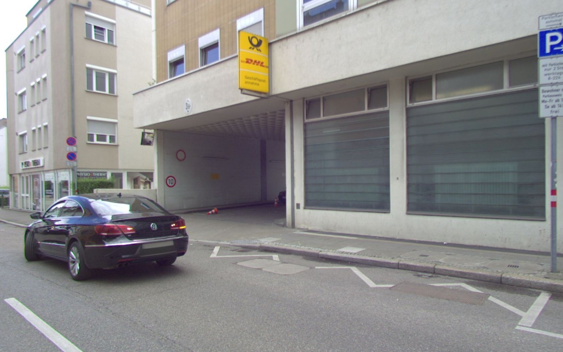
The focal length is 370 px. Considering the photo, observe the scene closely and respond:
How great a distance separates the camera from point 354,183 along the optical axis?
34.8 feet

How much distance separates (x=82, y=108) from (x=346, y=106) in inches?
622

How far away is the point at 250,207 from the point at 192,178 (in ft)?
12.0

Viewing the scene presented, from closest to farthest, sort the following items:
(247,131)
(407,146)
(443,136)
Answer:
(443,136), (407,146), (247,131)

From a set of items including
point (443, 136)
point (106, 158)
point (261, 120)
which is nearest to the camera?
point (443, 136)

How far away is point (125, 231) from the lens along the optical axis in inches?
235

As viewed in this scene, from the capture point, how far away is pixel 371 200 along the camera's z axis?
1018 centimetres

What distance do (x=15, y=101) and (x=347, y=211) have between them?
2747 centimetres

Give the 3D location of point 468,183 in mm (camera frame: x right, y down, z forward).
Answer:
(4295, 157, 8512)

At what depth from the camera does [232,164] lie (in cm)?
2136

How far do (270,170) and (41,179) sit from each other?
14371mm

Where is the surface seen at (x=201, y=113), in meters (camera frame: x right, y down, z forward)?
(-2.97, -2.25, 13.92)

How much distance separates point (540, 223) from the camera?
743cm

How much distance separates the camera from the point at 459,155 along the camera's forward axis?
28.1 ft

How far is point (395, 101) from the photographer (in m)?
9.60

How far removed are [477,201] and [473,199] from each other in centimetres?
7

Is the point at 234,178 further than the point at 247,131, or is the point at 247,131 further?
the point at 234,178

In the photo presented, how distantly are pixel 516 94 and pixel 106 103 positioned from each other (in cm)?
2000

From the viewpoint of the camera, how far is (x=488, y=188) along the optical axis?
8.29 m

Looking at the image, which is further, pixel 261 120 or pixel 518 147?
pixel 261 120

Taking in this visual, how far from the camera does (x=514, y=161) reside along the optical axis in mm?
7845

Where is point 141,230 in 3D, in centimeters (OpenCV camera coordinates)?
(-228, 85, 603)

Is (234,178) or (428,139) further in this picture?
(234,178)
